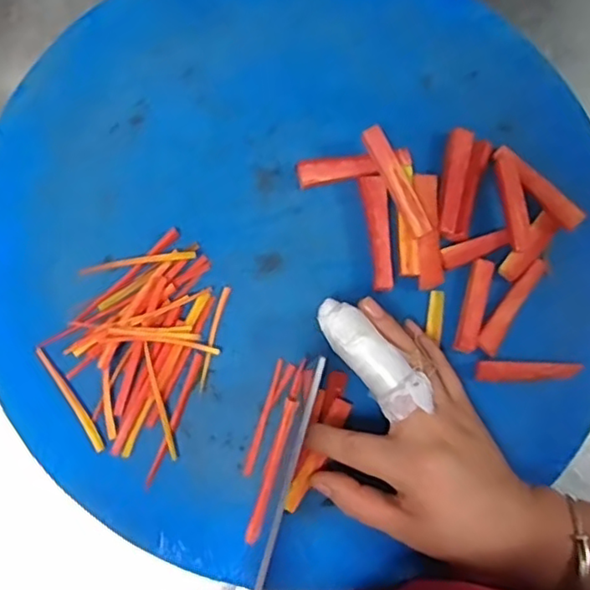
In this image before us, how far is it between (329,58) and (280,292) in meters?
0.165

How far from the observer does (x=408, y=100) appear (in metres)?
0.409

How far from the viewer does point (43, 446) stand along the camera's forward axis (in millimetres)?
360

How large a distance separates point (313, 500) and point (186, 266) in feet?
0.526

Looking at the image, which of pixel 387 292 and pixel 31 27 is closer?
pixel 387 292

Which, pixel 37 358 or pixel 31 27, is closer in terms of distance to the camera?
pixel 37 358

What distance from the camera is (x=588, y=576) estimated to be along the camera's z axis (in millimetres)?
318

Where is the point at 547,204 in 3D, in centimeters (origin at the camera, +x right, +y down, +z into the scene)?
(16.3, -5.8, 39.5)

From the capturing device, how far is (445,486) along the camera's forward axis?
12.58 inches

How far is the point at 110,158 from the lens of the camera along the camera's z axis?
1.289 feet

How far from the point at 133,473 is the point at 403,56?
1.059 feet

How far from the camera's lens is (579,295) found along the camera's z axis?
1.322 feet

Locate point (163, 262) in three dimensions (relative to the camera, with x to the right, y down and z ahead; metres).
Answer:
(-0.080, -0.020, 0.374)

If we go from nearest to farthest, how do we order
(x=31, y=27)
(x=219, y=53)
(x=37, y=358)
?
(x=37, y=358), (x=219, y=53), (x=31, y=27)

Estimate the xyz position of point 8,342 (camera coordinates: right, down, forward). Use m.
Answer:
(-0.170, 0.028, 0.367)

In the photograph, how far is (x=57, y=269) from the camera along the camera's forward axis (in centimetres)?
37.8

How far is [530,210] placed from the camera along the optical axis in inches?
15.54

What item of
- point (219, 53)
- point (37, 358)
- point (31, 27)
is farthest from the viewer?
point (31, 27)

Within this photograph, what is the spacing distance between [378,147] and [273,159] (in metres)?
0.070

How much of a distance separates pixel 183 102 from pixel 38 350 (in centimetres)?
18.1

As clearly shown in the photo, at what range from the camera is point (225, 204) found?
0.392 meters

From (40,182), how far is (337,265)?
0.638 feet

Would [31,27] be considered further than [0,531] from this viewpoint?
Yes
